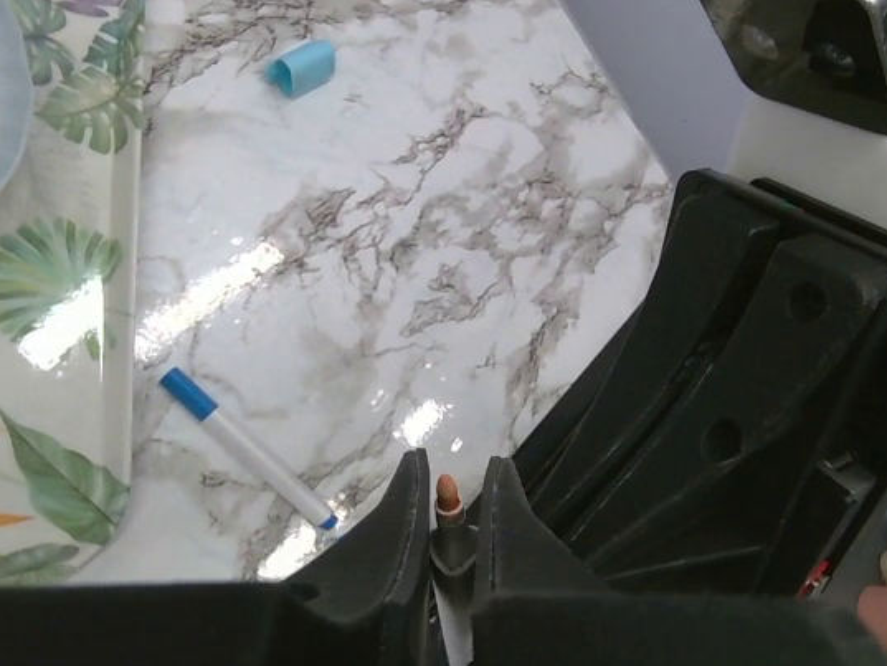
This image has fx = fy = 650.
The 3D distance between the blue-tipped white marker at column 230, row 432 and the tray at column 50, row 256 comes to 12.1 cm.
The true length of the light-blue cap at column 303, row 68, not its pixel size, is 4.2 cm.
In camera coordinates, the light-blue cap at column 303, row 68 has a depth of 39.4 cm.
